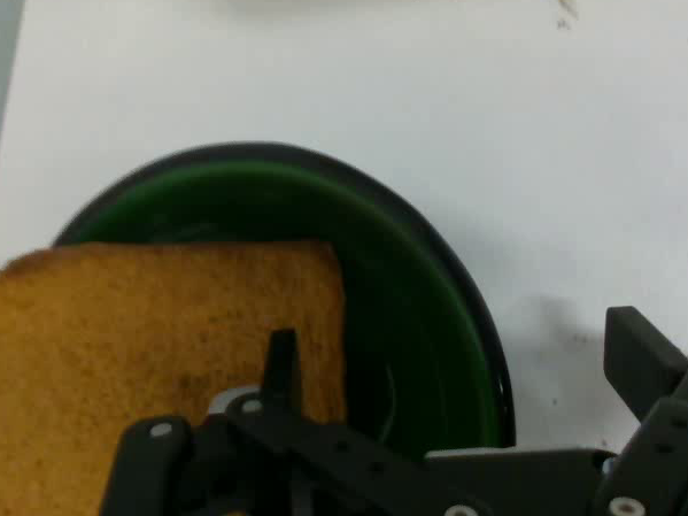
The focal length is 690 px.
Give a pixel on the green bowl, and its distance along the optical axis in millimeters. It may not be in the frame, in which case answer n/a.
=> (430, 317), 200 millimetres
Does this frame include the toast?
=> yes
